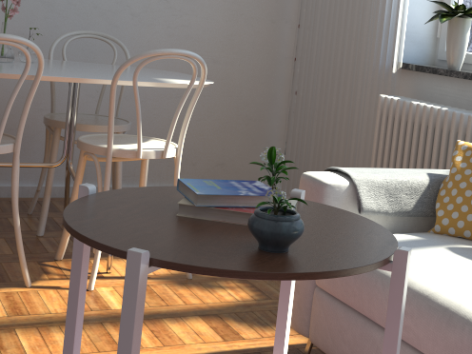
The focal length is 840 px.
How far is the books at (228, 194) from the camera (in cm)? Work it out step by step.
Endpoints: (178, 191), (267, 194)
Physical size ≈ 17.6 cm
Size in the image = √((267 − 178)² + (194 − 191)²) = 89 px
Distance = focal length × physical size / size in the image = 840 × 17.6 / 89 = 166.1 cm
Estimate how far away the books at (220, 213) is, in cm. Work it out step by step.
Endpoints: (178, 207), (249, 217)
Physical size ≈ 14.1 cm
Size in the image = √((249 − 178)² + (217 − 207)²) = 72 px
Distance = focal length × physical size / size in the image = 840 × 14.1 / 72 = 164.5 cm
